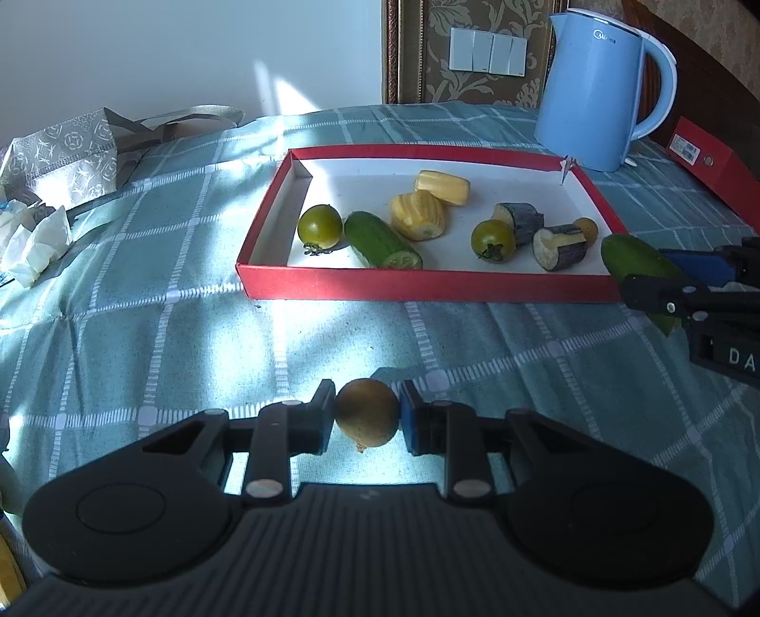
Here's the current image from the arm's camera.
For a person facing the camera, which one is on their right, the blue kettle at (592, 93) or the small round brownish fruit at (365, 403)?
the small round brownish fruit

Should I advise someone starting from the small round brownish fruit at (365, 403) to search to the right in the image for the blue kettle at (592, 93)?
yes

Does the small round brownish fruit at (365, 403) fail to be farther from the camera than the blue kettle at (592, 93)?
yes

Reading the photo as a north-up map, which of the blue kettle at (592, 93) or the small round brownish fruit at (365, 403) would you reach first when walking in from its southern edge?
the small round brownish fruit

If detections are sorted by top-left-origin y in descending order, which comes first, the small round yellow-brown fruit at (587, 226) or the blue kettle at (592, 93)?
the small round yellow-brown fruit

